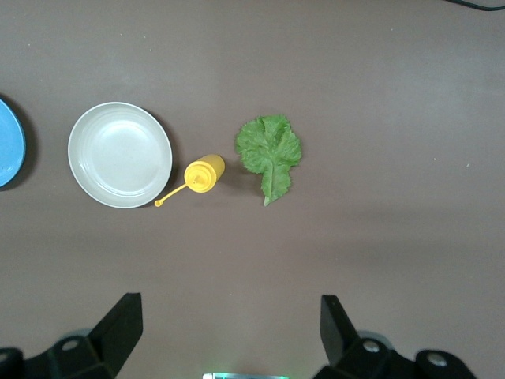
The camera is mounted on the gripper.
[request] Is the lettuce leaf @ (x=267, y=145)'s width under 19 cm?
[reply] yes
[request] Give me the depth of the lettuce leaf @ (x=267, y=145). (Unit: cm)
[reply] about 56.5 cm
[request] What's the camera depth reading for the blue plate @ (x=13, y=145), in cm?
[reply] about 57.9 cm
